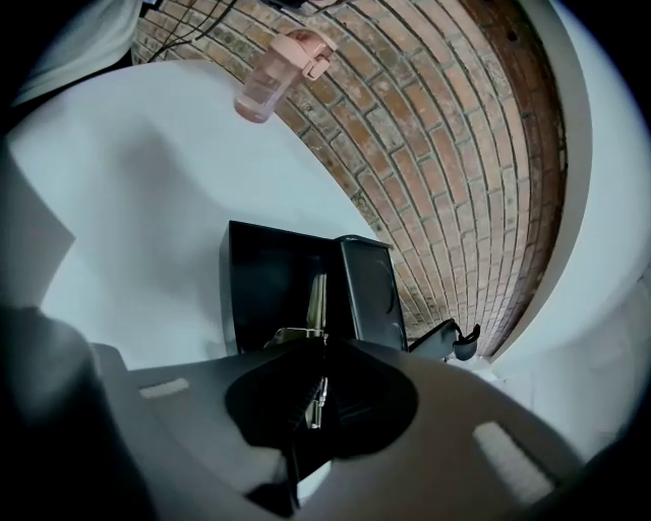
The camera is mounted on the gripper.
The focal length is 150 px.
Input: How far back from the lens is point (458, 267)? (in cm)
Output: 56.5
Input: How far back from the lens is point (227, 331)? (in cm)
Output: 13.3
Input: How far back from the lens is point (354, 211)? (in cm)
Output: 40.4
Input: How far back from the lens is point (391, 329)? (in cm)
Output: 21.6
